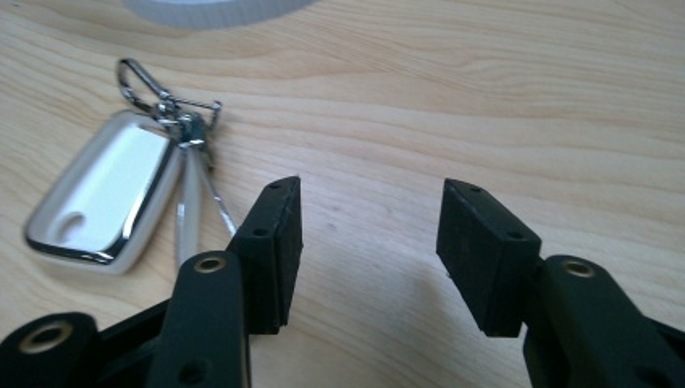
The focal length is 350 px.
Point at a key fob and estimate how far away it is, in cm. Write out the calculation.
Position in the image: (94, 220)
Opposite edges: (62, 264), (164, 132)
Span in pixels = √((164 - 62)² + (264 - 132)²) = 167 px
Real span ≈ 6.0 cm
Depth = focal length × real span / span in pixels = 350 × 6.0 / 167 = 12.6 cm
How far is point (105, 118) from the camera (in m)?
0.17
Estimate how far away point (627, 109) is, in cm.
15.2
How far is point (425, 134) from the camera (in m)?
0.15
